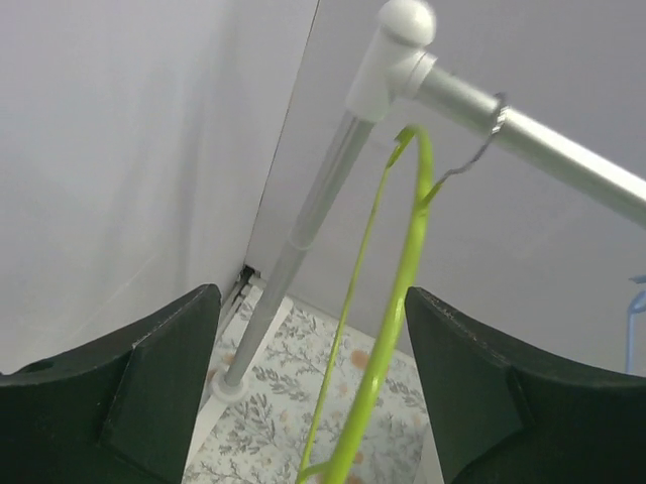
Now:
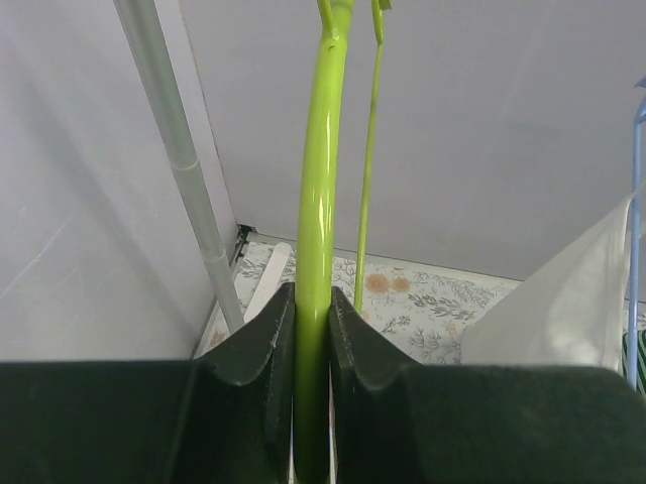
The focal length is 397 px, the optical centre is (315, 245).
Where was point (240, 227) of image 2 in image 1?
[245, 267]
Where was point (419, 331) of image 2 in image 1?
[389, 415]
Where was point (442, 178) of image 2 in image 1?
[450, 289]
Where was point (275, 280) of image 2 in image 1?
[273, 333]
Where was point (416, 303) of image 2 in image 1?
[391, 387]
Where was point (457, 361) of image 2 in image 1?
[417, 453]
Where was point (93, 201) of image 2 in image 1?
[179, 234]
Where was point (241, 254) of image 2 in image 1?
[242, 294]
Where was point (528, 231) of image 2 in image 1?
hidden
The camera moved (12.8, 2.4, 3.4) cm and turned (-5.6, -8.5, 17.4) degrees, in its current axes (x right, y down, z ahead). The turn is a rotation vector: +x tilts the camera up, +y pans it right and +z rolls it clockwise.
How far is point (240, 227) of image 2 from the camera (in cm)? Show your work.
Same point in image 1: (245, 267)
Lens distortion: small
Corrected for the turn = (245, 267) rotated by (5.6, 8.5, -17.4) degrees = (308, 239)
Shift in x = 308 - 240 = 68 px
Pixels from centre = 308 - 315 = -7 px
Depth = (focal length * move right - pixels from centre * move ahead) / shift = (397 * 12.8 - (-7) * 3.4) / 68 = (5081.6 - (-23.8)) / 68 = 5105.4 / 68 = 75.1 cm
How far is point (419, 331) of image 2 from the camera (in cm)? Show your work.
Same point in image 1: (389, 415)
Lens distortion: small
Corrected for the turn = (389, 415) rotated by (5.6, 8.5, -17.4) degrees = (491, 339)
Shift in x = 491 - 419 = 72 px
Pixels from centre = 491 - 315 = 176 px
Depth = (focal length * move right - pixels from centre * move ahead) / shift = (397 * 12.8 - 176 * 3.4) / 72 = (5081.6 - 598.4) / 72 = 4483.2 / 72 = 62.3 cm
